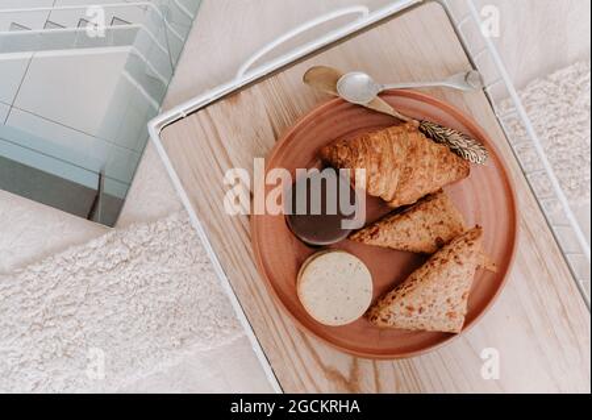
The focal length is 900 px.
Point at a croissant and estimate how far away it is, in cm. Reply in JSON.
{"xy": [397, 163], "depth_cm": 74.7}
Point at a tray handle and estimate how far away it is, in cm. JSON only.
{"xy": [299, 32], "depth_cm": 83.6}
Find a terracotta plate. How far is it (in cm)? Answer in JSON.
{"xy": [386, 262], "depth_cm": 78.1}
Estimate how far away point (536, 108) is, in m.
0.94
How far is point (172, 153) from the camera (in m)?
0.79
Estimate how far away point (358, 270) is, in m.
0.76
